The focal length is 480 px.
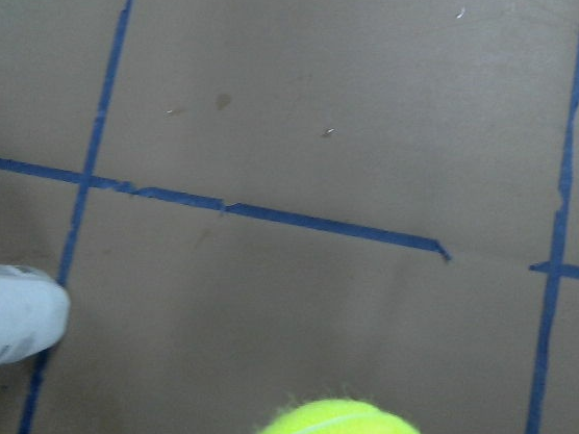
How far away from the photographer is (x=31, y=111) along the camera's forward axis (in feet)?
1.457

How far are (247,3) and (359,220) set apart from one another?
21.9 cm

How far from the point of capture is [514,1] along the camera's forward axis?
0.396 m

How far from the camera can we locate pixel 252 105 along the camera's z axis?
0.416 metres

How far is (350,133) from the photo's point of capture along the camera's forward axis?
40.1 centimetres

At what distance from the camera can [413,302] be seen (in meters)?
0.378

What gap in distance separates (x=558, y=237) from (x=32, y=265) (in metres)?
0.437

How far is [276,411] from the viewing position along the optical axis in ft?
1.253

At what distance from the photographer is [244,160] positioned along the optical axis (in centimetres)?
41.1

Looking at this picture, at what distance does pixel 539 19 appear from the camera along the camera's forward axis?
1.283 feet

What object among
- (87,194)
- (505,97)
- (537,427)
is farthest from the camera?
(87,194)

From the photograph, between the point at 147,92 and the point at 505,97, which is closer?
the point at 505,97

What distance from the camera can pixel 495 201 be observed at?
1.243 feet

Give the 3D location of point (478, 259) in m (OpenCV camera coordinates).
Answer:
(0.148, 0.033, 0.375)

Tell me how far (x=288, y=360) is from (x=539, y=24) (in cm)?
34.3

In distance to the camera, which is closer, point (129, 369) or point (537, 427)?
point (537, 427)

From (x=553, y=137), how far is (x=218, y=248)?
28.5 centimetres

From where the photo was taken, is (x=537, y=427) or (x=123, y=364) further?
(x=123, y=364)

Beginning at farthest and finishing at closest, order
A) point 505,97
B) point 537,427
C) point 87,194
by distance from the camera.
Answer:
1. point 87,194
2. point 505,97
3. point 537,427

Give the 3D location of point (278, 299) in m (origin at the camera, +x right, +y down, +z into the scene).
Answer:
(-0.009, 0.067, 0.393)

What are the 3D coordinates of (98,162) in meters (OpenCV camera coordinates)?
(-0.169, -0.048, 0.429)

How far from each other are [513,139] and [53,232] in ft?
1.302

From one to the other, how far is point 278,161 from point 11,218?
245mm
